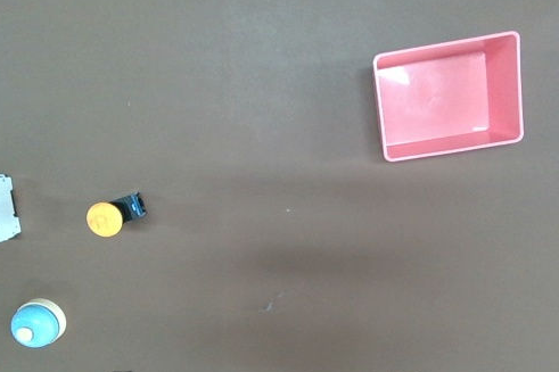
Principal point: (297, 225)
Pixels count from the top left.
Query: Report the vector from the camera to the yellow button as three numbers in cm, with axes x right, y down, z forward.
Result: (-21.3, -1.1, 48.2)
